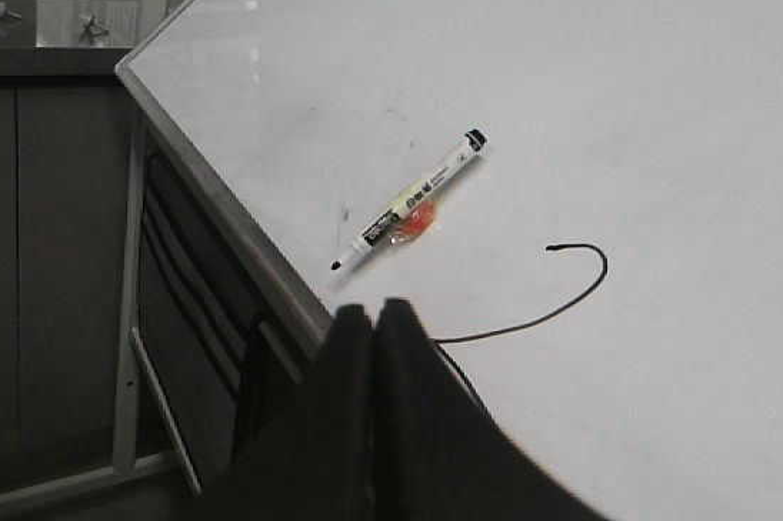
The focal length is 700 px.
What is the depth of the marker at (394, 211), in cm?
47.8
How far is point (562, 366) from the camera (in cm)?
37.4
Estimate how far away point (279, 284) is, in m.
0.518
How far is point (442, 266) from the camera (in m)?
0.455
